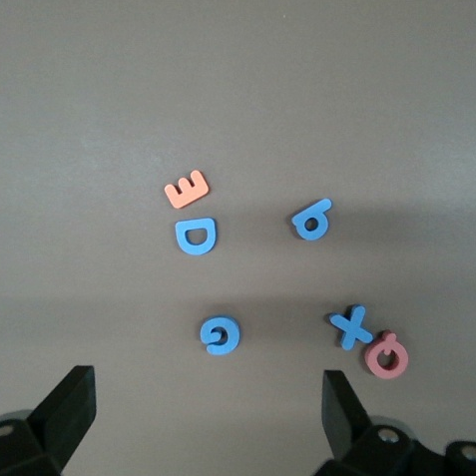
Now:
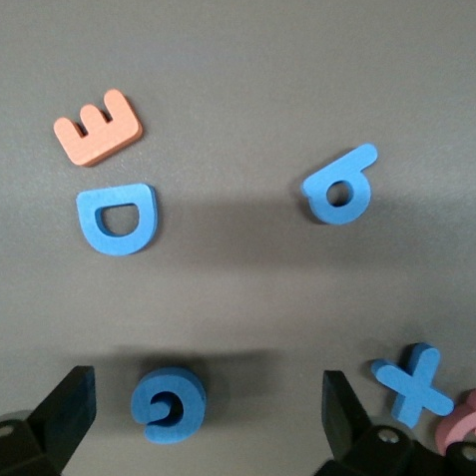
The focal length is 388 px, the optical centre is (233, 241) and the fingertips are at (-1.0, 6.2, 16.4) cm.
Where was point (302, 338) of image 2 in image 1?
[292, 300]
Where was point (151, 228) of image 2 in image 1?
[213, 240]
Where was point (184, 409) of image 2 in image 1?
[228, 336]
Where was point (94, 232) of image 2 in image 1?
[184, 242]
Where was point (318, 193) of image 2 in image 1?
[300, 223]
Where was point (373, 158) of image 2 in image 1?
[329, 206]
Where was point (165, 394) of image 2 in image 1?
[218, 328]
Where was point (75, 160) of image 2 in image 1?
[175, 205]
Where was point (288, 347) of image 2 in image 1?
[285, 304]
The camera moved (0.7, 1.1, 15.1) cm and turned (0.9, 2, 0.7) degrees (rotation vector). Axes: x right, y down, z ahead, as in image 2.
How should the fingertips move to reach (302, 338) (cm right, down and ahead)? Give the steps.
In image 1: (292, 300)
Lens distortion: small
With the camera's turn undone = (292, 300) rotated by (-0.9, -2, -0.7) degrees = (279, 305)
Parallax in y = 305 − 338 = -33 px
Pixels from centre = 305 − 241 = 64 px
Depth = (focal length × move down − pixels from centre × move ahead) ÷ parallax = (388 × 1.1 − 64 × 15.1) ÷ (-33) = (426.8 − 966.4) ÷ (-33) = -539.6 ÷ (-33) = 16.4 cm
Right of the camera = (x − centre x) × depth ÷ focal length = (302 − 233) × 16.4 ÷ 388 = 2.9 cm
Down from the camera = (y − centre y) × depth ÷ focal length = (338 − 241) × 16.4 ÷ 388 = 4.1 cm
From the fingertips = (right, down, depth) − fingertips = (2.9, 4.1, 16.4) − (-1.0, 6.2, 16.4) = (3.9, -2.1, 0.0) cm
Is that point where the fingertips would close? no
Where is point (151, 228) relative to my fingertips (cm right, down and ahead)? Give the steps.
In image 1: (213, 240)
Lens distortion: small
With the camera's turn undone = (213, 240) rotated by (-0.9, -2, -0.7) degrees = (199, 246)
Parallax in x = 199 − 151 = 48 px
Pixels from centre = 199 − 233 = -34 px
Depth = (focal length × move right − pixels from centre × move ahead) ÷ parallax = (388 × 0.7 − (-34) × 15.1) ÷ 48 = (271.6 − (-513.4)) ÷ 48 = 785 ÷ 48 = 16.4 cm
Right of the camera = (x − centre x) × depth ÷ focal length = (151 − 233) × 16.4 ÷ 388 = -3.5 cm
Down from the camera = (y − centre y) × depth ÷ focal length = (228 − 241) × 16.4 ÷ 388 = -0.5 cm
From the fingertips = (right, down, depth) − fingertips = (-3.5, -0.5, 16.4) − (-1.0, 6.2, 16.4) = (-2.5, -6.7, 0.0) cm
Is that point where the fingertips would close? no
